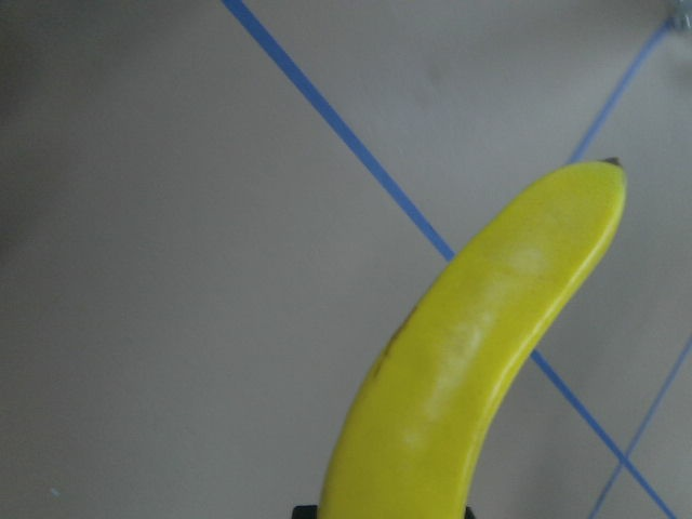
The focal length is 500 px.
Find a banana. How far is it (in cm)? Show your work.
Location: (402, 464)
Opposite edges: (413, 309), (519, 367)
Size in pixels = sqrt((519 - 413)**2 + (367 - 309)**2) = 121 px
True size ~ 2.9 cm
Depth = focal length * true size / size in pixels = 500 * 2.9 / 121 = 12.0 cm
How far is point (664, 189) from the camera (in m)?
0.578
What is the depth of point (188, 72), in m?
0.299
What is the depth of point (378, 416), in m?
0.115
